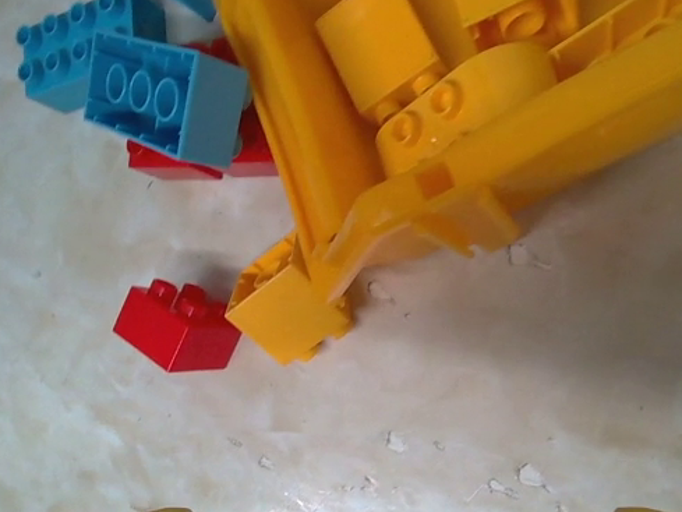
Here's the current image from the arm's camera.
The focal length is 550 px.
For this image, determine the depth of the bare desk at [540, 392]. 17.9 cm, roughly.
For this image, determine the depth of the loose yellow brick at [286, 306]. 18.3 cm, roughly.
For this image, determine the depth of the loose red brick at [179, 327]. 19.2 cm, roughly.
